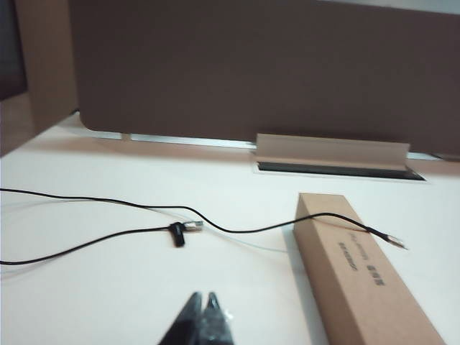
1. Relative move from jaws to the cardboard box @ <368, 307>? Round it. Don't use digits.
right by twelve centimetres, down by sixteen centimetres, forward by thirteen centimetres
